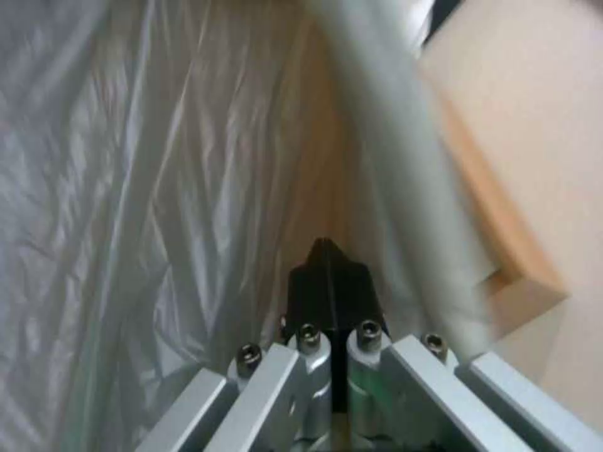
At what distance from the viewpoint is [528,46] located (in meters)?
0.563

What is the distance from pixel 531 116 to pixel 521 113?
0.016m

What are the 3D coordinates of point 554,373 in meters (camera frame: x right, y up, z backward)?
(0.408, -0.176, -0.486)

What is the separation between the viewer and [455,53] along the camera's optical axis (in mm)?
665

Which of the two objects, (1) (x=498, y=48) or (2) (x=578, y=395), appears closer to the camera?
(2) (x=578, y=395)

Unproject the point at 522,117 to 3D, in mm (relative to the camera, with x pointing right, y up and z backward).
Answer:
(409, 153, -558)

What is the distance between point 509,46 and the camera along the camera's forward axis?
58.7 cm

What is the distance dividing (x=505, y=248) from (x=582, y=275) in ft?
1.110

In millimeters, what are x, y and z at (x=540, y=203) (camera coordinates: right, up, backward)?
(415, 32, -524)

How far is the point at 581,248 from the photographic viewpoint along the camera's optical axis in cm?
47.9

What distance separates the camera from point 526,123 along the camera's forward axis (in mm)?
553

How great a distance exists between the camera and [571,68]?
1.684ft

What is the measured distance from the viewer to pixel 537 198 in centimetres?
52.8

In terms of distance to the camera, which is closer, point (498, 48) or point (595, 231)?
point (595, 231)

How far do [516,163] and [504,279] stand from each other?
37.6cm

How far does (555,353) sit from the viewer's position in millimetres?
488

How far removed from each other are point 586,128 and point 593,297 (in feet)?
0.669

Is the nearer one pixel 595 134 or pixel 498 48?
pixel 595 134

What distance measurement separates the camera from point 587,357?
0.460 metres

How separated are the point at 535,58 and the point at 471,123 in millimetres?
129

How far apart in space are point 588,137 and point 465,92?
21.9 centimetres
